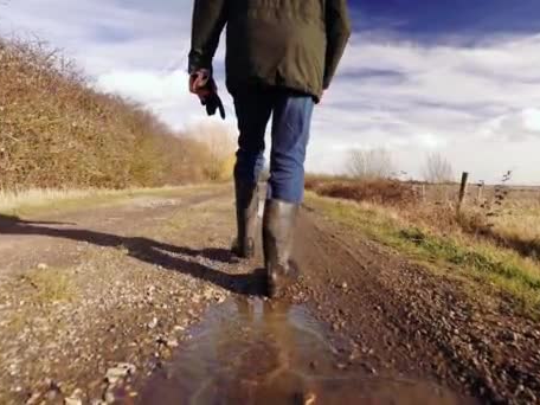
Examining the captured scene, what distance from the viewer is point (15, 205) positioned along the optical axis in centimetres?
797

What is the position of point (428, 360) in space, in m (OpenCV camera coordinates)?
(0.56, 0.56, 1.56)

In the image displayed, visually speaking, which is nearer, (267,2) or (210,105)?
(267,2)

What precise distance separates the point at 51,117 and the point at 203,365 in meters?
12.3

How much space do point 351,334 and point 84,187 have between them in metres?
14.8

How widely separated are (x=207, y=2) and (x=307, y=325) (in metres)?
1.84

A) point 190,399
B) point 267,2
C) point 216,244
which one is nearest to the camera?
point 190,399

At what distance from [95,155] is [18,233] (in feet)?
44.1

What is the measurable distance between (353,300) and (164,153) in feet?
93.2

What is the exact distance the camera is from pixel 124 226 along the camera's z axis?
200 inches

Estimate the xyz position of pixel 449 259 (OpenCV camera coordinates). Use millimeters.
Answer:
(1587, 509, 3852)

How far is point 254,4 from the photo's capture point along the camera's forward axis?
239 cm

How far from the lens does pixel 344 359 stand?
1.57 meters

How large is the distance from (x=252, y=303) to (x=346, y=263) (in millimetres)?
1328

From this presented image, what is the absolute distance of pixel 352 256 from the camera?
3.72 m

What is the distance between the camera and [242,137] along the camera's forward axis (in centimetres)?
286

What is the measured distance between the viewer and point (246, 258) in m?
3.22

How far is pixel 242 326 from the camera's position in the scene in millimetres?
1899

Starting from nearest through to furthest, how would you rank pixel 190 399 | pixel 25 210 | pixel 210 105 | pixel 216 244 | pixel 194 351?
pixel 190 399 < pixel 194 351 < pixel 210 105 < pixel 216 244 < pixel 25 210

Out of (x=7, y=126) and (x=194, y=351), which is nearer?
(x=194, y=351)

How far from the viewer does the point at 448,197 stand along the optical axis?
10.6 meters

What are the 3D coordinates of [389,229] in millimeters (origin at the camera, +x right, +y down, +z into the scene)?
(1756, 393, 6485)

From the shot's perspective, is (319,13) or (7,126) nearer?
(319,13)
